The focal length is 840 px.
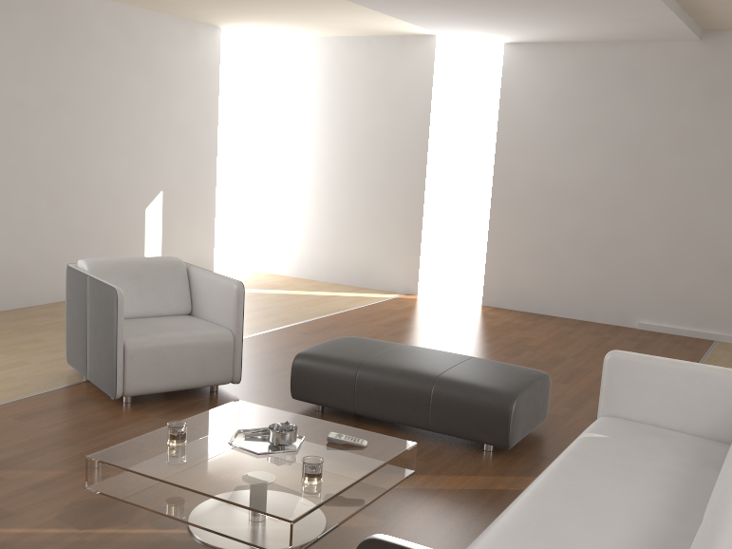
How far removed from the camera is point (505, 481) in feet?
12.5

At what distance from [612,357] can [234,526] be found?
178cm

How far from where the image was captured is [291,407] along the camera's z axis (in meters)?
4.69

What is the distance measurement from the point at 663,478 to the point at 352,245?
6.23 m

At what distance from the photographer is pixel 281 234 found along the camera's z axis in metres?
9.42

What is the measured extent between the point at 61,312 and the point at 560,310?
447 centimetres

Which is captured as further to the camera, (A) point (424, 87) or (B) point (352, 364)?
(A) point (424, 87)

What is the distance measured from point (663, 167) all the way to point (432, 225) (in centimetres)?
238

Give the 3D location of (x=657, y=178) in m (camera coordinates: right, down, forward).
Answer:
(2.55, -0.84, 7.44)

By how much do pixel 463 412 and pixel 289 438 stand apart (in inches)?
47.5

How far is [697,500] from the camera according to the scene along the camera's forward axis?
2796 mm

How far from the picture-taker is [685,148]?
24.0 feet

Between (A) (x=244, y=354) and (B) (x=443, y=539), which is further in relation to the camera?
(A) (x=244, y=354)

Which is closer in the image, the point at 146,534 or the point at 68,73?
the point at 146,534

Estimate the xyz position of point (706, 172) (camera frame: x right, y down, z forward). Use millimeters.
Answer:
(2902, -868, 7244)

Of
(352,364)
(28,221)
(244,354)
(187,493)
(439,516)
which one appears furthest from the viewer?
(28,221)

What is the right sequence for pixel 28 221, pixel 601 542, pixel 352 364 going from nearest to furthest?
1. pixel 601 542
2. pixel 352 364
3. pixel 28 221

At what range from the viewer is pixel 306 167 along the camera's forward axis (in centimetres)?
917

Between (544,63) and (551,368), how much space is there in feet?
10.5

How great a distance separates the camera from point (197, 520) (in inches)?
111

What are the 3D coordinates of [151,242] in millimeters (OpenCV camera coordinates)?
(-2081, -307, 8139)

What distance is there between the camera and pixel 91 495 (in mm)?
3384

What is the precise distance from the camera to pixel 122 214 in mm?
7754
